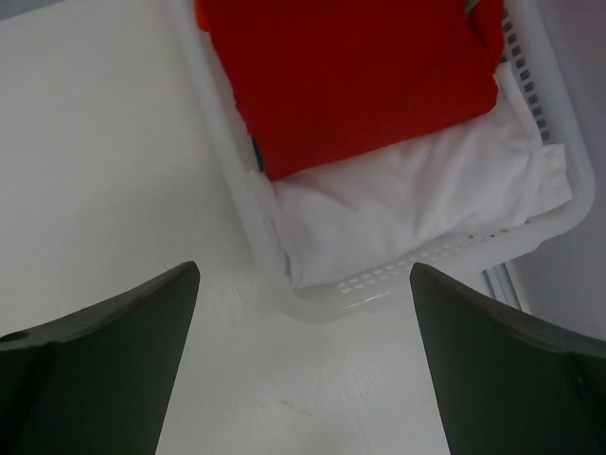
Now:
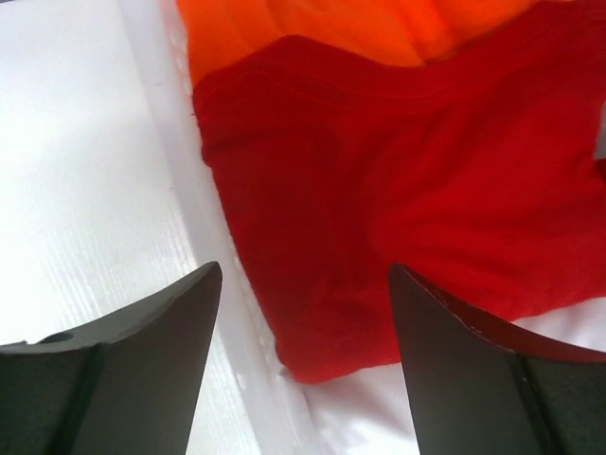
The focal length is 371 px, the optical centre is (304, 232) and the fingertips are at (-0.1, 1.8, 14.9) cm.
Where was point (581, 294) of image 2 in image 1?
[470, 113]
